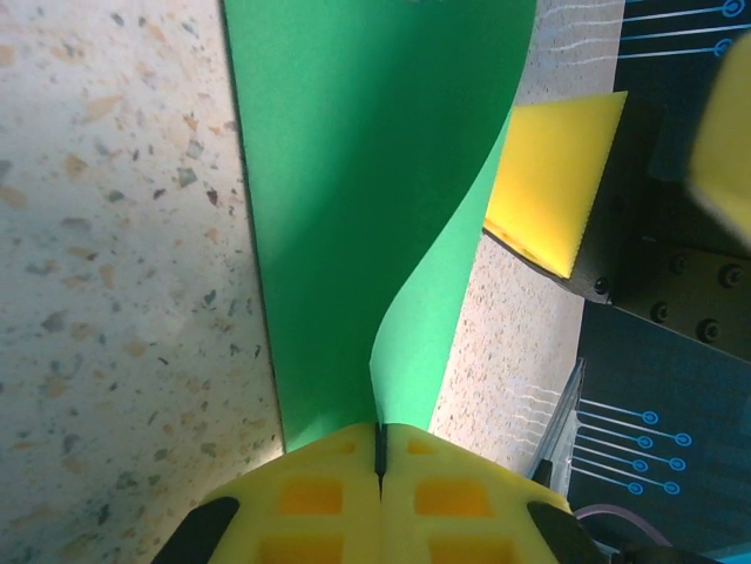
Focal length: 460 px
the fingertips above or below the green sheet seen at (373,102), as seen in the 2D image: below
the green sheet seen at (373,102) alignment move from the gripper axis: left: 2 mm, up: 64 mm
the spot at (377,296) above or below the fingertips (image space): above
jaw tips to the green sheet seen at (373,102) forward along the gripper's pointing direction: 25 mm
